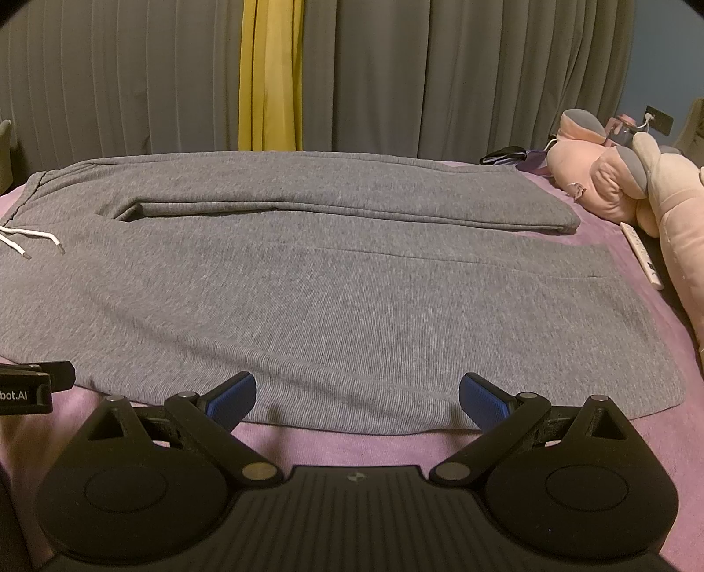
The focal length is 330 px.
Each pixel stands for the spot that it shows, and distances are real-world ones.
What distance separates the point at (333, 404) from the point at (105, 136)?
It's about 141.6 cm.
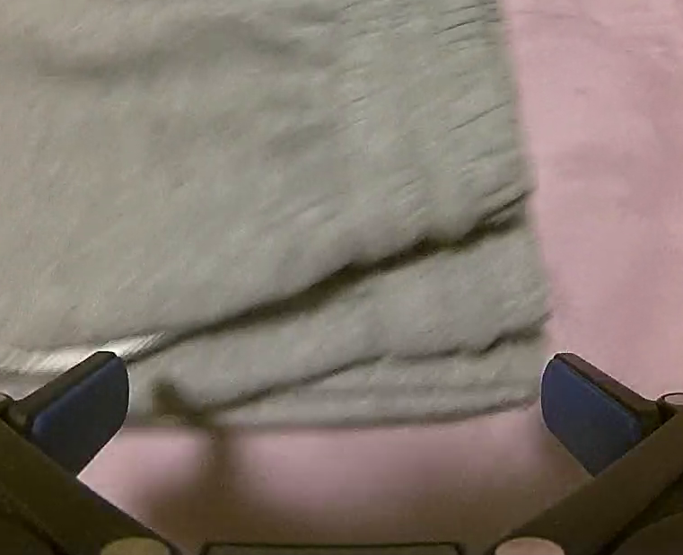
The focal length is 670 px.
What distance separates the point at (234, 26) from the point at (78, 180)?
It's about 7.3 cm.
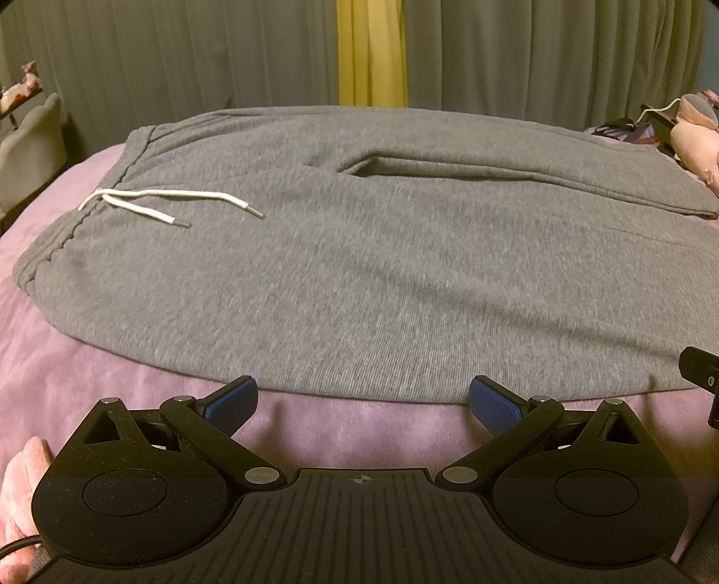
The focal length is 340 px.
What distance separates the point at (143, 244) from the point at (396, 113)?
It's about 39.1 cm.
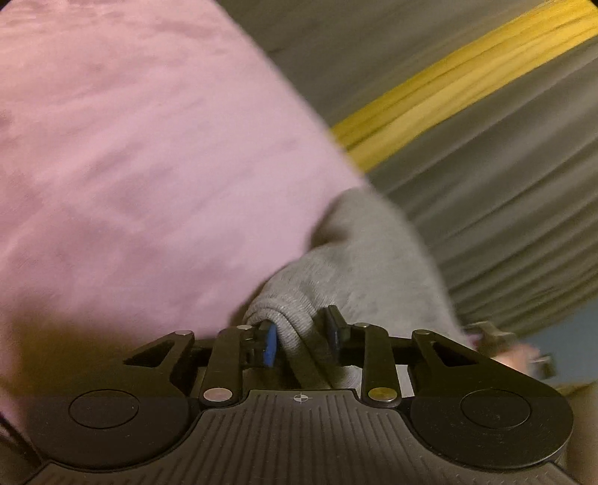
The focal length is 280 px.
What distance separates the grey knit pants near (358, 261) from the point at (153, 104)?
It's about 20.5 cm.
